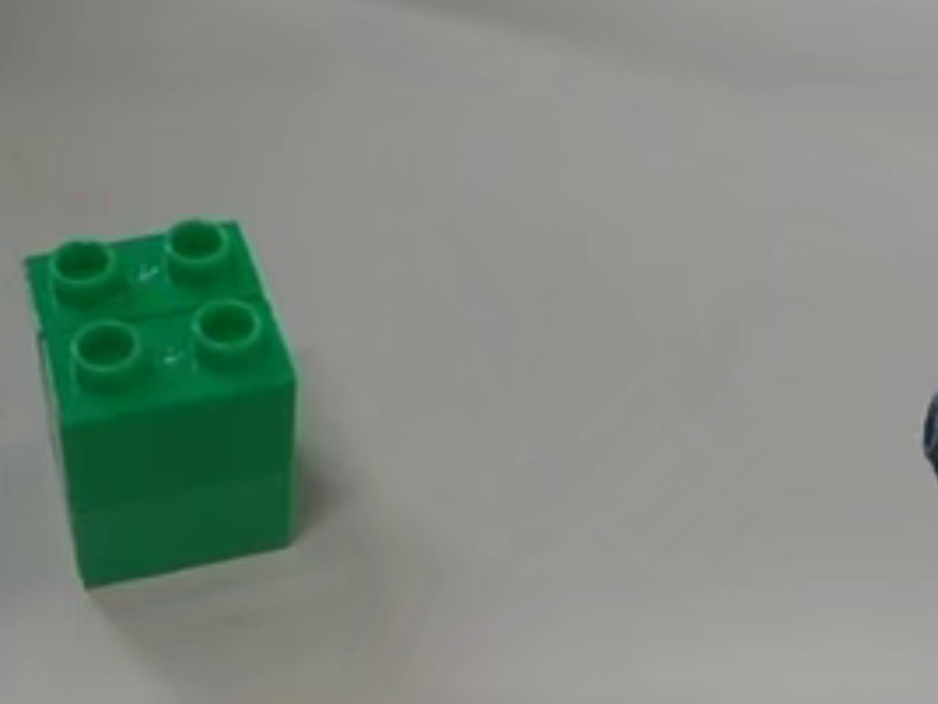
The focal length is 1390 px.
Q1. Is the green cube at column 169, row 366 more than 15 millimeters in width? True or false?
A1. True

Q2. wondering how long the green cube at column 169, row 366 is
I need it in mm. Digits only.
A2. 45

